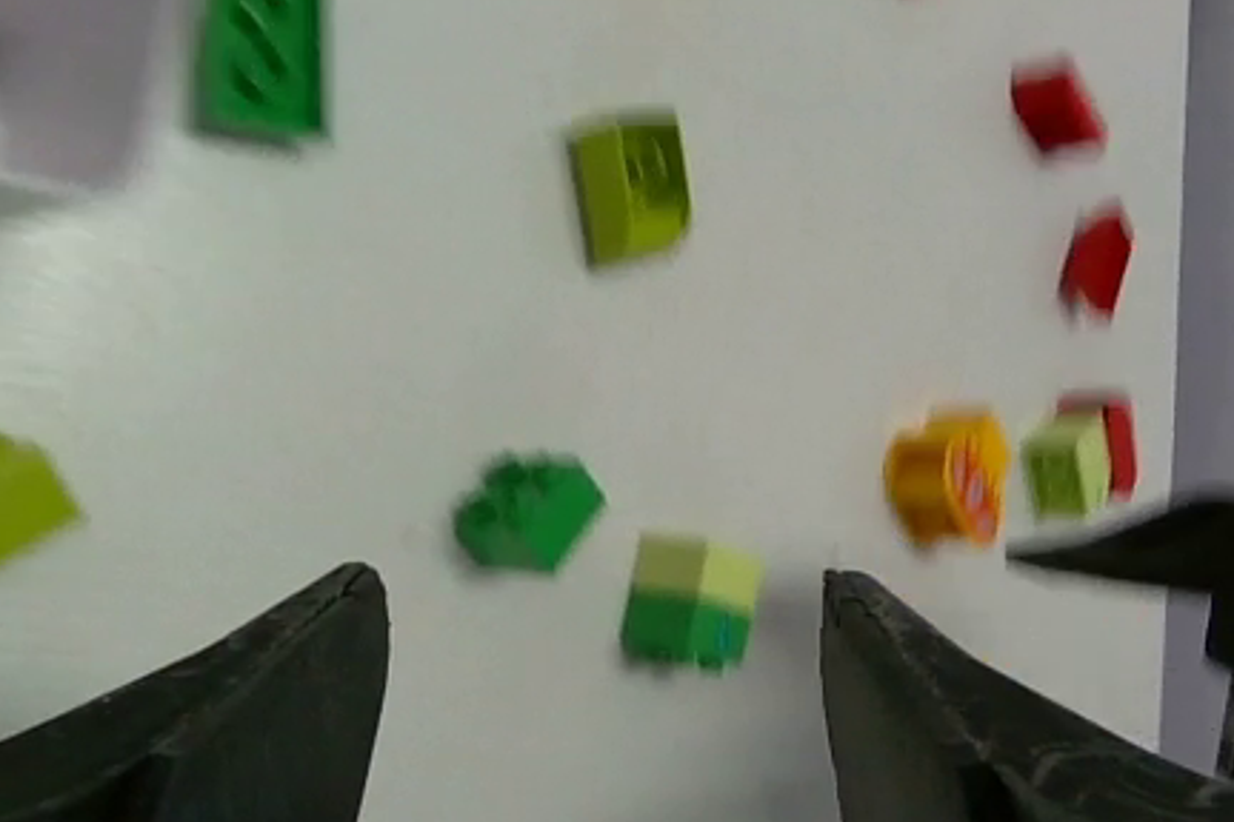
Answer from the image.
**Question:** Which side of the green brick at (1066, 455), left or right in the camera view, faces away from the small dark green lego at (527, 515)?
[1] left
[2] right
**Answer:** [2]

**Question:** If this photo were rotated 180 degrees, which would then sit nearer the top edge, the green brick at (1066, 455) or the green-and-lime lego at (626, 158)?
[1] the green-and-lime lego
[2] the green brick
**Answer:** [2]

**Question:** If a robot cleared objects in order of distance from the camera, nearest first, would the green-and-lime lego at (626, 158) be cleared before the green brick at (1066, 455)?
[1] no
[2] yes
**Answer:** [2]

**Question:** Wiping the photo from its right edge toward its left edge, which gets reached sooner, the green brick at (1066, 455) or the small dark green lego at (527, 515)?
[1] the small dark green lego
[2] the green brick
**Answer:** [2]

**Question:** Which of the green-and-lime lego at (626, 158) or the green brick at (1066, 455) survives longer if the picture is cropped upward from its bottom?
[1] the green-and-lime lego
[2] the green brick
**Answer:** [1]

